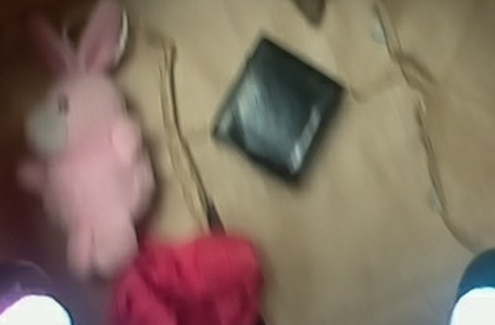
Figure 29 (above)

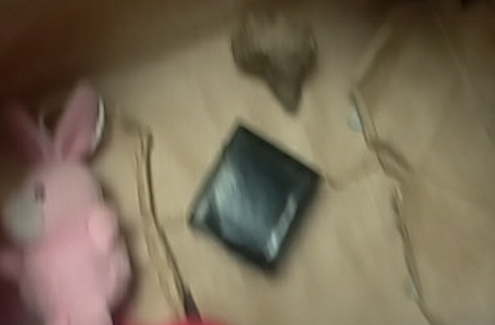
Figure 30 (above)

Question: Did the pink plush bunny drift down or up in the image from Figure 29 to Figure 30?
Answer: down

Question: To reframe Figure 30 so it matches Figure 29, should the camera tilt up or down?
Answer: down

